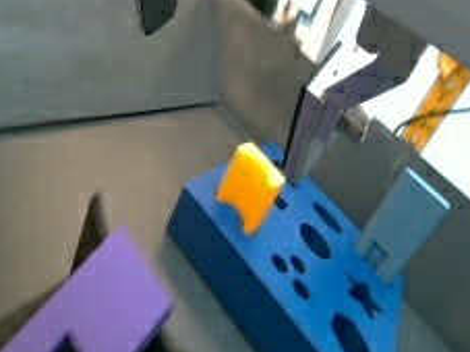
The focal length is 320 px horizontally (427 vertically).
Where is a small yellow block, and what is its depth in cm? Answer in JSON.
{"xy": [251, 185], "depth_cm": 33.4}
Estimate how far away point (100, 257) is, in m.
0.200
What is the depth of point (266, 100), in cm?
60.4
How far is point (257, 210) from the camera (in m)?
0.320
